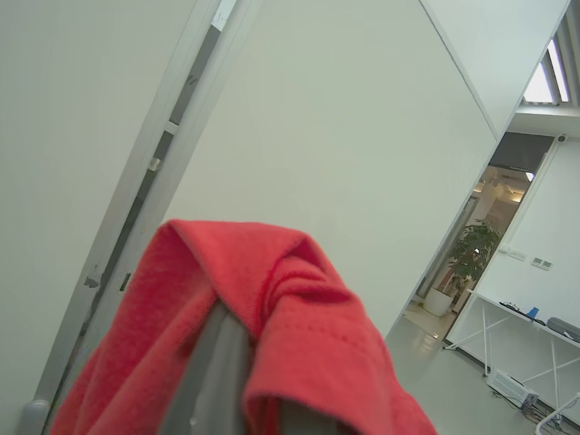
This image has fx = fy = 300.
Is it the case that the spot at (x=483, y=301) is closer to the camera than the spot at (x=330, y=92)? (yes/no)
no
If I'm looking through this camera, how far away is the spot at (x=399, y=61)?
About 668 millimeters.
Camera-to-spot at (x=256, y=34) range?
Close to 454 millimeters.
Range to the spot at (x=306, y=73)?
538 millimeters, roughly.
Camera-wise, the spot at (x=106, y=58) or the spot at (x=565, y=315), which is closer?
Should be the spot at (x=106, y=58).
